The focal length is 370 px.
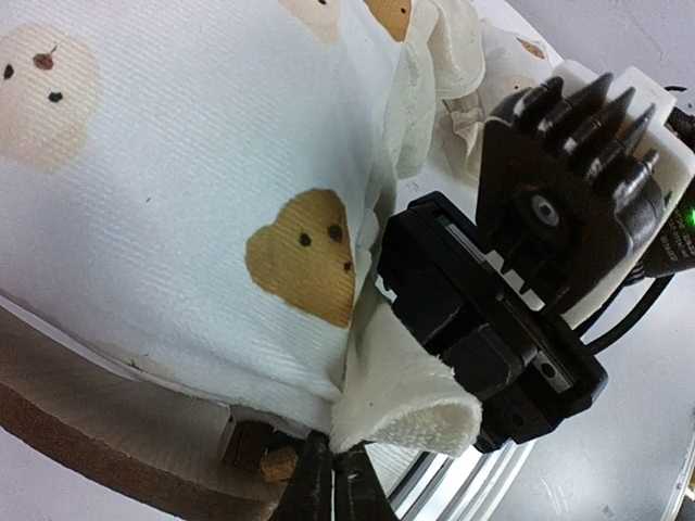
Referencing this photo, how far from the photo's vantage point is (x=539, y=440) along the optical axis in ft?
0.906

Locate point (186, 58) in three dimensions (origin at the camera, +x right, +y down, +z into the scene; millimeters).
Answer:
(-32, -41, 66)

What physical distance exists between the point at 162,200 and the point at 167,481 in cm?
7.3

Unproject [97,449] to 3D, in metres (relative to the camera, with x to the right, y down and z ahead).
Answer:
(-0.064, 0.052, 0.075)

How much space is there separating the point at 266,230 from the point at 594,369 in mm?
112

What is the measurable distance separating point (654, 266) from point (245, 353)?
0.164m

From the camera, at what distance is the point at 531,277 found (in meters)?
0.109

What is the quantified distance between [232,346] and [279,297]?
1.6 cm

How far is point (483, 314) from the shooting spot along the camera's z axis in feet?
0.345

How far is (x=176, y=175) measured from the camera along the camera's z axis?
0.229 ft

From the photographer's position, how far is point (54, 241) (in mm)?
65

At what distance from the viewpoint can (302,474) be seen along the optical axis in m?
0.070

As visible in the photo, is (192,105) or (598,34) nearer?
(192,105)

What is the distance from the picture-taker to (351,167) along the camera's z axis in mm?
101

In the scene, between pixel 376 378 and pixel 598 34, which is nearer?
pixel 376 378

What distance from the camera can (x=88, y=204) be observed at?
0.064 m
